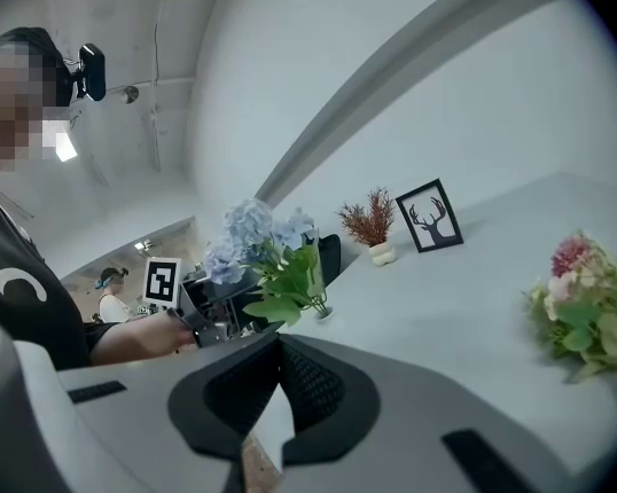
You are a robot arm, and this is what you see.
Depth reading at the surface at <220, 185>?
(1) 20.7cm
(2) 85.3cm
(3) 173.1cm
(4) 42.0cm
3
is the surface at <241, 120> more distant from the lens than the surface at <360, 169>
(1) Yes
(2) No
1
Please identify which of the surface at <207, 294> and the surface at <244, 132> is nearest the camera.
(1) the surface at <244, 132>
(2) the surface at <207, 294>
2
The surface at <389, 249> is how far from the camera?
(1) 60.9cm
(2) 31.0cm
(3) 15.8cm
1
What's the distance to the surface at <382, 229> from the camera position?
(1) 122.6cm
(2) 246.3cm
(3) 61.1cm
3
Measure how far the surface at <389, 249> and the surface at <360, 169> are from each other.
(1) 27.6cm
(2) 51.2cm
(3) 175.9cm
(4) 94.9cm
2
